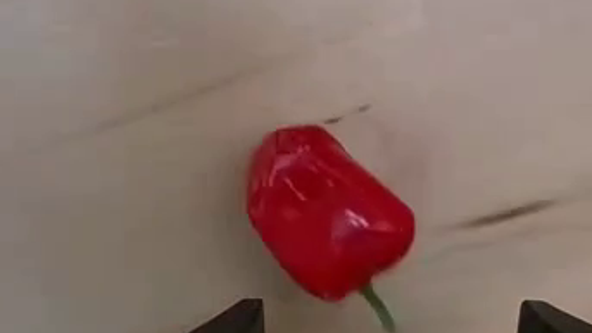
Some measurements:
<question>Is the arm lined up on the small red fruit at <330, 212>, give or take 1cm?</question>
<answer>no</answer>
